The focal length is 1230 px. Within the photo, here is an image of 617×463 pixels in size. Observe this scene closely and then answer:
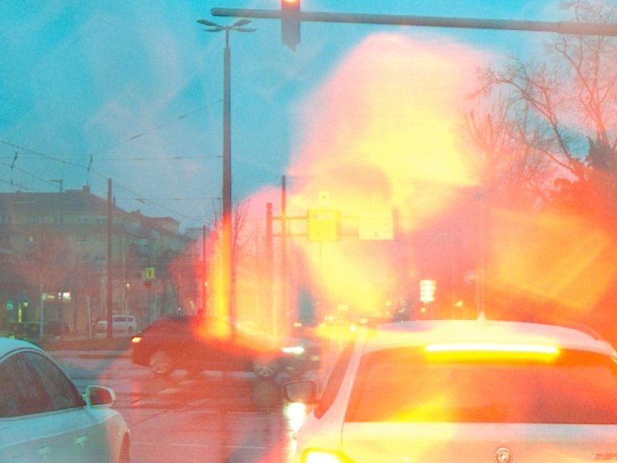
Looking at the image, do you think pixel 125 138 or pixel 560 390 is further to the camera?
pixel 125 138

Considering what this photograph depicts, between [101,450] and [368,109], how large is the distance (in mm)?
62253

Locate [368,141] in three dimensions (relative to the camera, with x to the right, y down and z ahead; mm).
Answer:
(3347, -4791, 69353)

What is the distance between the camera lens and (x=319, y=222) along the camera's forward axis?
6957cm

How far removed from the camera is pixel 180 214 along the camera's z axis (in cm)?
4940

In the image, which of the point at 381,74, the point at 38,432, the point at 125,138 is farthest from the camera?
the point at 381,74

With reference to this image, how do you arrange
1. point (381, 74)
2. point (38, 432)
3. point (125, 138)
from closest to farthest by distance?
1. point (38, 432)
2. point (125, 138)
3. point (381, 74)

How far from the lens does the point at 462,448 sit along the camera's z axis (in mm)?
4819

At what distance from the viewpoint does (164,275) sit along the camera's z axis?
4928 centimetres

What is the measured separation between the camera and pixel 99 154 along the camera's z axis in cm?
4895

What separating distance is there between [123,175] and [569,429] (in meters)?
45.0

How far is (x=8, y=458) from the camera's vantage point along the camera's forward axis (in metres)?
5.62

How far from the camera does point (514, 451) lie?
4793 millimetres

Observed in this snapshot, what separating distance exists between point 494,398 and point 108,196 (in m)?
45.2

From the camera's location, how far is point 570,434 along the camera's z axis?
15.9 ft

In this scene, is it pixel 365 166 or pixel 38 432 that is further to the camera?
pixel 365 166

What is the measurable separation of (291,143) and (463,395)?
6501 cm

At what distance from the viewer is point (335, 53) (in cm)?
6907

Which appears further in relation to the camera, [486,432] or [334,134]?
[334,134]

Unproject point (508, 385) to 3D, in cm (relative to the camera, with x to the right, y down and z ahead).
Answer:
(80, 59, 490)

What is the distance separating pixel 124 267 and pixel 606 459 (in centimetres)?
4513

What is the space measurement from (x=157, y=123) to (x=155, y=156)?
1248 mm

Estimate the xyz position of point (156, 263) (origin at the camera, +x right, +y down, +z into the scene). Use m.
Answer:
(-5.96, 1.22, 49.40)
